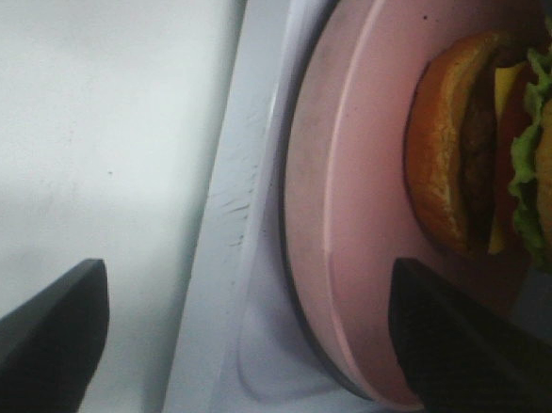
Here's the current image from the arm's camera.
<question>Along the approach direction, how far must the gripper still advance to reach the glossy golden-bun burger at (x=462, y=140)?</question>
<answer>10.4 centimeters</answer>
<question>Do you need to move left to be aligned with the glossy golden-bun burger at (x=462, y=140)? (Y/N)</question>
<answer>N</answer>
